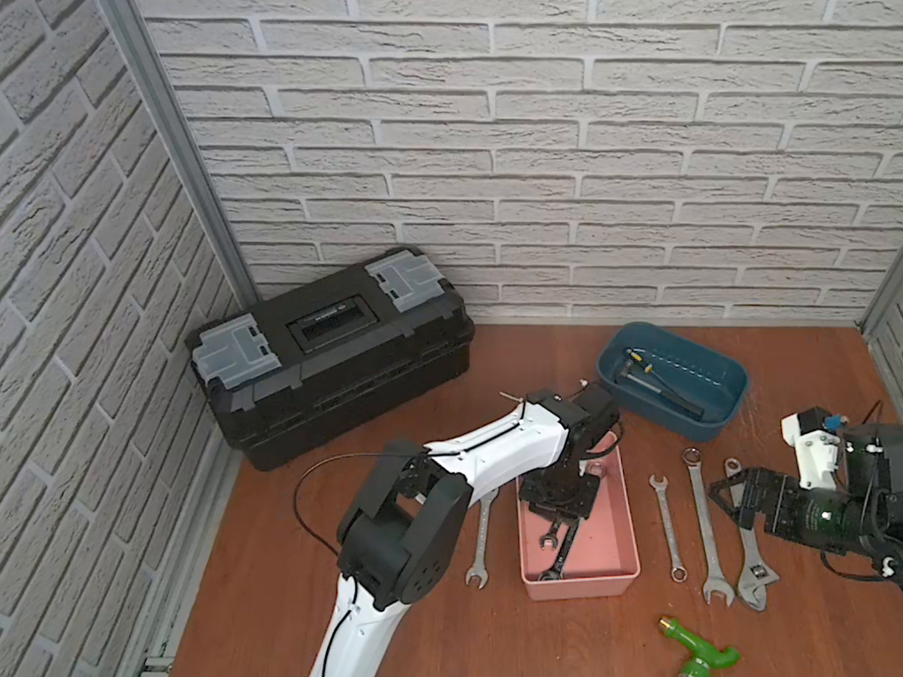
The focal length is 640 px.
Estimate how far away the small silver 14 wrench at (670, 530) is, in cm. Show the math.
Real size ≈ 15.9 cm
Edge pixels: (659, 478), (681, 582)
Apparent size = √((681 − 659)² + (582 − 478)²) = 106 px
Distance = focal length × real size / apparent size = 640 × 15.9 / 106 = 96.0 cm
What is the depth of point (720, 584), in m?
0.905
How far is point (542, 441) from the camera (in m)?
0.672
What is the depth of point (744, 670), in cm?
84.0
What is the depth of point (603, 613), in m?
0.881
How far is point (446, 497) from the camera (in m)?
0.549
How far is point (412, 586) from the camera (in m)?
0.551
